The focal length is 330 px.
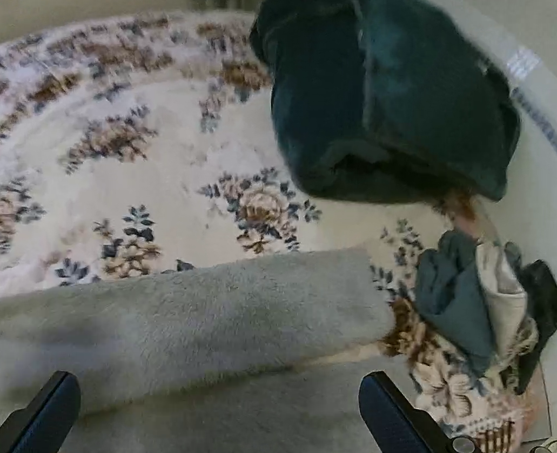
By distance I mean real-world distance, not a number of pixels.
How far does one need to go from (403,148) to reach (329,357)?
32.7 centimetres

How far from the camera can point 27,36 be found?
903mm

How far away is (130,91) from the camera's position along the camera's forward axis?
2.401ft

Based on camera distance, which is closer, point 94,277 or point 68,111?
point 94,277

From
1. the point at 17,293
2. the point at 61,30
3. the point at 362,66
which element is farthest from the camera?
the point at 61,30

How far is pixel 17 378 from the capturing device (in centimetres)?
31.8

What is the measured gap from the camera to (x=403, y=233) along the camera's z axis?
65.7 centimetres

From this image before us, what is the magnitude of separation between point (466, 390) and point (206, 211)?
59.2 cm

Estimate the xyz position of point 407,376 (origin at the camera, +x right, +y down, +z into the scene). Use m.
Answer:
(0.223, 0.234, 0.480)

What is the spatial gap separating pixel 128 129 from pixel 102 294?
0.39m

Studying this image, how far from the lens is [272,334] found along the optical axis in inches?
18.40

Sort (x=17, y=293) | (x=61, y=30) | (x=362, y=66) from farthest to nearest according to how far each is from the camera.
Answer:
(x=61, y=30)
(x=362, y=66)
(x=17, y=293)

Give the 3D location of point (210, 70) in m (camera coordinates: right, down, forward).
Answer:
(-0.168, -0.435, 0.832)

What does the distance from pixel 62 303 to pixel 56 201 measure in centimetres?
22.3

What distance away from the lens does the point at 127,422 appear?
34.5cm

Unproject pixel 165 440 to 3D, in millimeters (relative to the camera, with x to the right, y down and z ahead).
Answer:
(-137, 272, 342)

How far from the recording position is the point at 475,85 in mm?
477

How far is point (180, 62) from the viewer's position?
833 millimetres

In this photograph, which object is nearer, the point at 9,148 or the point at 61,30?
the point at 9,148

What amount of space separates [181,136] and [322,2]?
47.7 centimetres

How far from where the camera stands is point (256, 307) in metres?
0.49

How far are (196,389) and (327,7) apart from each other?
2.662 ft

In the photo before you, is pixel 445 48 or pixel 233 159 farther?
pixel 233 159
